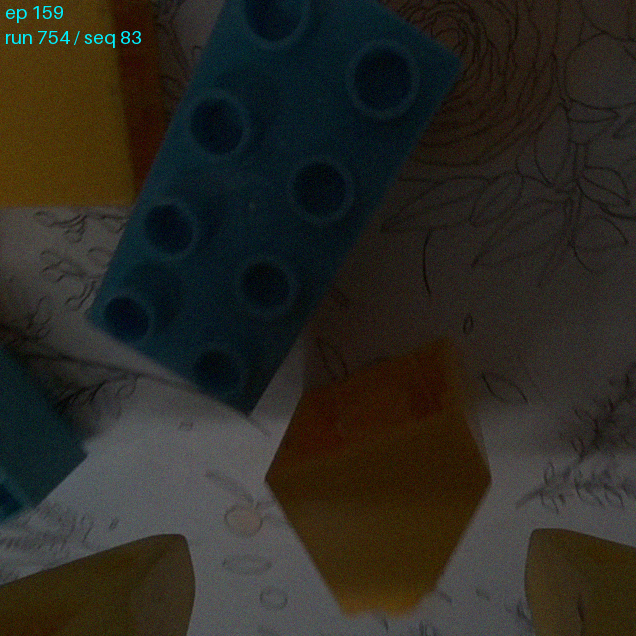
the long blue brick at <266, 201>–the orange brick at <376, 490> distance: 0.04m
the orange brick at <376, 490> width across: 0.03m
